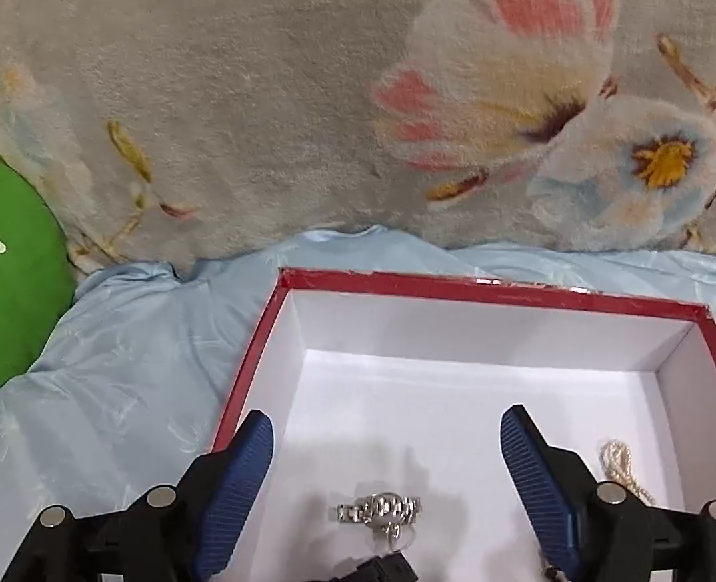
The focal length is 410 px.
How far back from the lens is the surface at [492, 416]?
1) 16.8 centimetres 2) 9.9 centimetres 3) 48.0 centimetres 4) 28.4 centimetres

4

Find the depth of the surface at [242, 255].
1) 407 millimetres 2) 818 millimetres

1

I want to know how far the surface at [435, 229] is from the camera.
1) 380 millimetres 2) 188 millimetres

1

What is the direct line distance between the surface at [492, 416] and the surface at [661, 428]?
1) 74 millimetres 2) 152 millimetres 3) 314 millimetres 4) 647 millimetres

2

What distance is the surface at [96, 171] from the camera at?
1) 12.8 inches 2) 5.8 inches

1

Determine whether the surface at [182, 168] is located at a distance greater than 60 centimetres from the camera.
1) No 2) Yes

1

